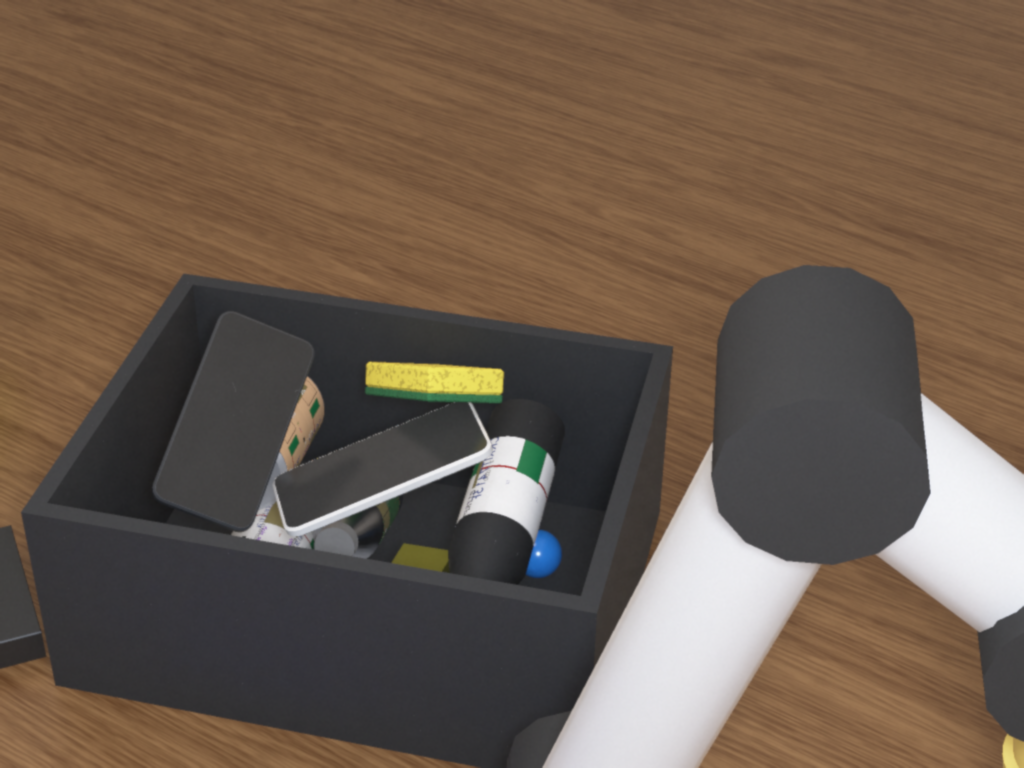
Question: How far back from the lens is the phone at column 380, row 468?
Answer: roughly 1.35 m

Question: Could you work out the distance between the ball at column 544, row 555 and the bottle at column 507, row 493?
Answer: roughly 0.09 m

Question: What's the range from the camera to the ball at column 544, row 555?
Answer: roughly 1.43 m

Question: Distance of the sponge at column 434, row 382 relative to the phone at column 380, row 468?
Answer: roughly 0.07 m

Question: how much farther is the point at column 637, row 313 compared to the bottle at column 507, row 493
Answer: roughly 0.38 m

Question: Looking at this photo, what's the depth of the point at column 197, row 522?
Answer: roughly 1.50 m

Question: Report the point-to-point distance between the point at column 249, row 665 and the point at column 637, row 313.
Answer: roughly 0.60 m

